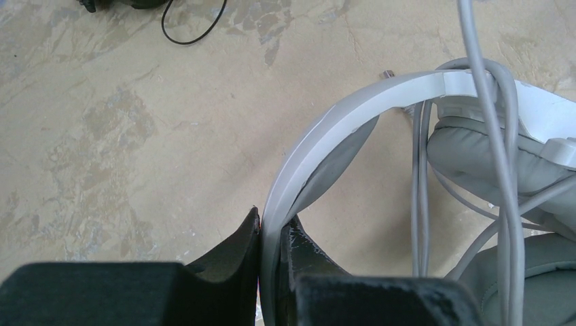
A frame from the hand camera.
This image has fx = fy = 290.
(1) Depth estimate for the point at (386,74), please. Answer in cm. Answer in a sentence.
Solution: In camera coordinates, the point at (386,74) has a depth of 31.1 cm.
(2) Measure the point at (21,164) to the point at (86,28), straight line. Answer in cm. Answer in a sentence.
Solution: The distance from the point at (21,164) to the point at (86,28) is 18.6 cm.
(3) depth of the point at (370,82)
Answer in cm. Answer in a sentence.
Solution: Along the camera's viewing axis, the point at (370,82) is 31.3 cm out.
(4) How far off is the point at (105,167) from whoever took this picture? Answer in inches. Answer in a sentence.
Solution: The camera sees the point at (105,167) at a depth of 13.3 in.
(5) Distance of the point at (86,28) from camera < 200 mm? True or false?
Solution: false
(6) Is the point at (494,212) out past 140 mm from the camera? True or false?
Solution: true
